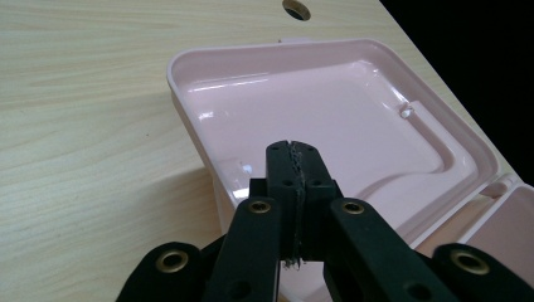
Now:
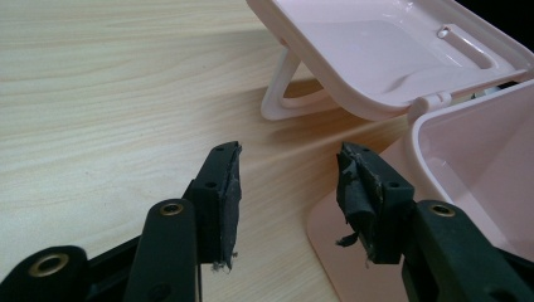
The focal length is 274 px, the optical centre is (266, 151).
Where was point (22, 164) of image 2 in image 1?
out of view
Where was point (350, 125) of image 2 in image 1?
hidden
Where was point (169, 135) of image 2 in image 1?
[95, 232]
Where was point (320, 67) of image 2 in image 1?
hidden
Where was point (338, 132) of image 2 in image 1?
hidden
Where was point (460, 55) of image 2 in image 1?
[422, 141]
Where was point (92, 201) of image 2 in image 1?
out of view
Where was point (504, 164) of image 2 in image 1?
hidden
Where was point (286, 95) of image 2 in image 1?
hidden
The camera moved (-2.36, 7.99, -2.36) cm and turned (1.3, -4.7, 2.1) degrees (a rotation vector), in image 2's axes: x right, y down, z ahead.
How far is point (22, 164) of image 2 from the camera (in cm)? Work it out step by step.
Match in image 1: out of view, so can't triangulate
Depth by eye ≈ 18.2 cm
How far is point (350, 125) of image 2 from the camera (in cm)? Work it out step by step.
Match in image 1: hidden, so can't triangulate
Depth by eye ≈ 29.8 cm
